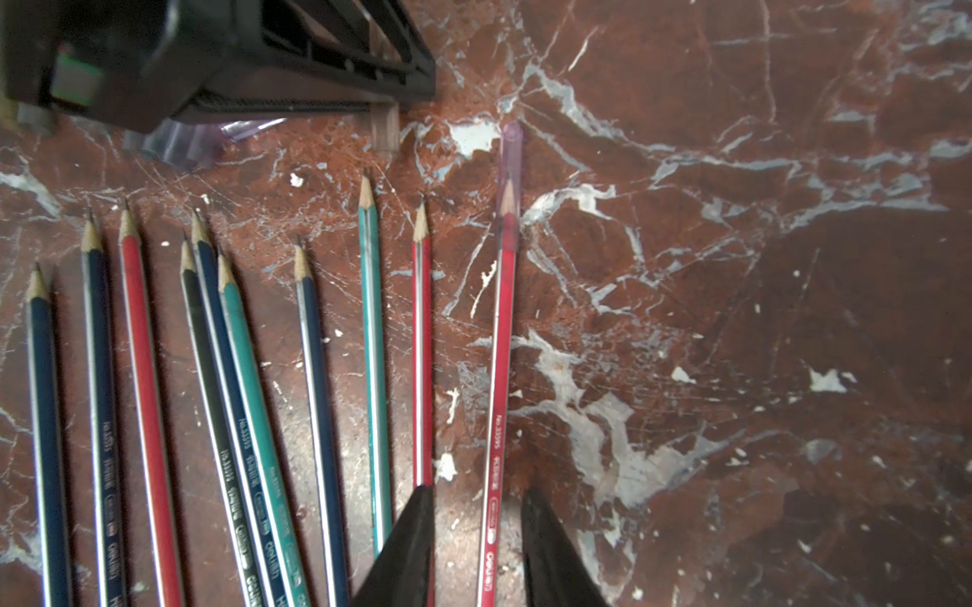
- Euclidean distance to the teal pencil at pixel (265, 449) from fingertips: 3.6 in
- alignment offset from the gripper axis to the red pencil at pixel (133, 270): 5.8 in to the left and 1.4 in up
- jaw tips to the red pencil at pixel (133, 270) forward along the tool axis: 2.8 in
